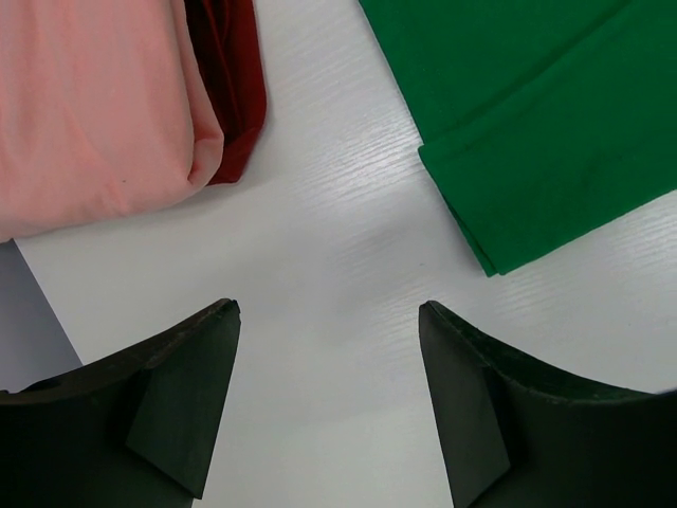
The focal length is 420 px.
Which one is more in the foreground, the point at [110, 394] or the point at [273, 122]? the point at [110, 394]
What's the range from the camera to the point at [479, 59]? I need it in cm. 19.5 cm
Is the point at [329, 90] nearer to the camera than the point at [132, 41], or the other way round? the point at [132, 41]
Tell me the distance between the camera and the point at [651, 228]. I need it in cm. 19.4 cm
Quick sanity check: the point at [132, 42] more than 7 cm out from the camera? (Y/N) Y
